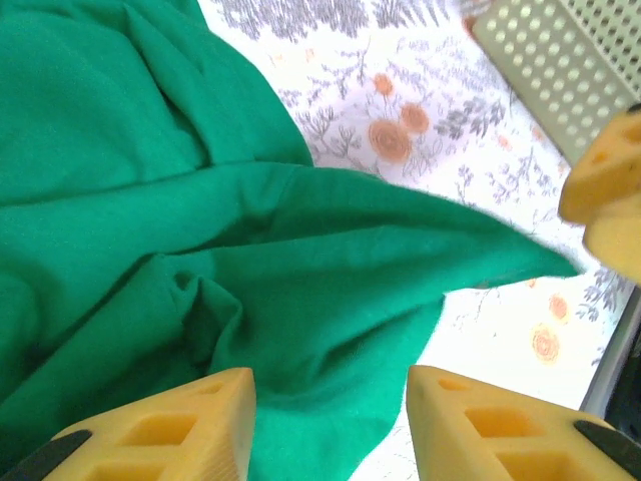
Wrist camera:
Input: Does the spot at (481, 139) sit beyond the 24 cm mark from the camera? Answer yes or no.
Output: Yes
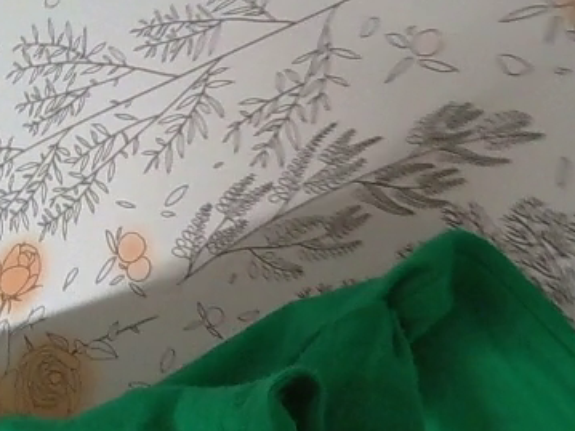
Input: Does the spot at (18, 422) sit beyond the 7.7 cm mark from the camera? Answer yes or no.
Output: Yes
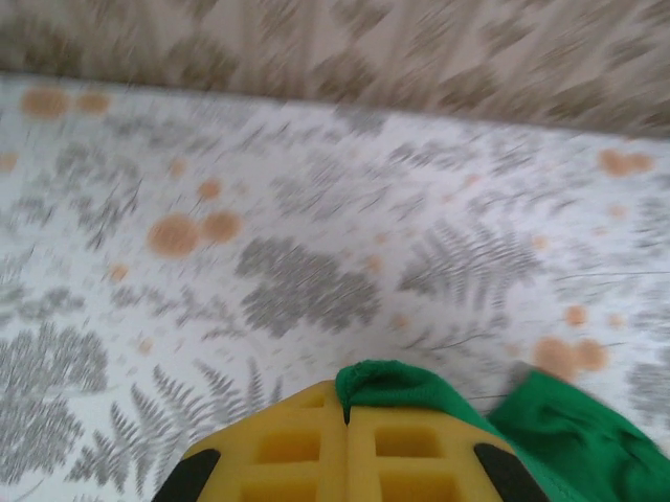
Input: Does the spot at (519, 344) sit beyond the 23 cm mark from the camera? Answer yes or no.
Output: Yes
